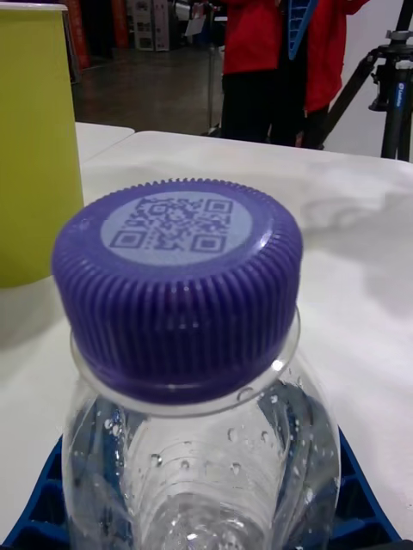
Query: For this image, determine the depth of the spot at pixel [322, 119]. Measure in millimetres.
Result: 1122 mm
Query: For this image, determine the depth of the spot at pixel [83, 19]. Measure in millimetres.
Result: 4771 mm
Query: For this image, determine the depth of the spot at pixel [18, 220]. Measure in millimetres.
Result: 308 mm
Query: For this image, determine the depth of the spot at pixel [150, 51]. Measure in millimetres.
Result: 6232 mm
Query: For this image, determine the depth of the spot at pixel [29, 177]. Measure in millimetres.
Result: 294 mm
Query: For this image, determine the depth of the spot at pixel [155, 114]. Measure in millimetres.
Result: 3306 mm
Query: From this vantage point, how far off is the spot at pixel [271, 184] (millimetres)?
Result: 555 mm
